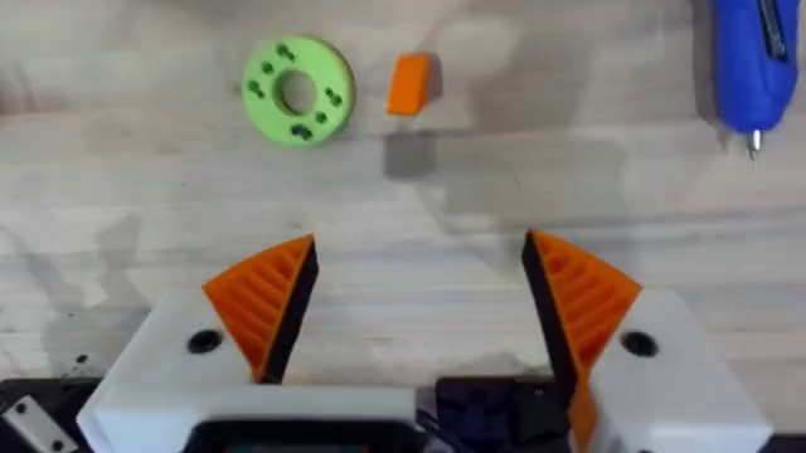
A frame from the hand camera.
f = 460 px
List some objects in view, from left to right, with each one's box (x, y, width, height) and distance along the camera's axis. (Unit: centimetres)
- green ring: [242, 35, 113, 111], 36.8 cm
- orange block: [388, 54, 41, 62], 30.8 cm
- blue screwdriver: [713, 0, 87, 161], 30.9 cm

